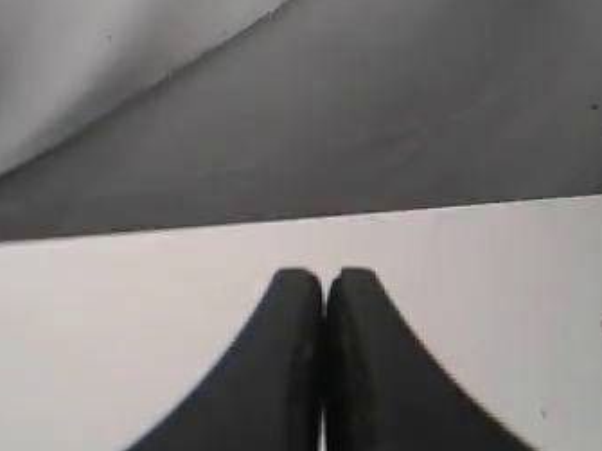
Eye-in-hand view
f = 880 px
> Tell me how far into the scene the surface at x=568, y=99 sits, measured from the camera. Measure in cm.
94.5cm
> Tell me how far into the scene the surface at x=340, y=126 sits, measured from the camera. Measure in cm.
101.2cm
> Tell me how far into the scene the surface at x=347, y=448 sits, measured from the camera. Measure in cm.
8.8cm
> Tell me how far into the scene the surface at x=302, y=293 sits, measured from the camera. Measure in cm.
10.8cm
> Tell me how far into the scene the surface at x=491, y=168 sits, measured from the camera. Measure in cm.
102.2cm
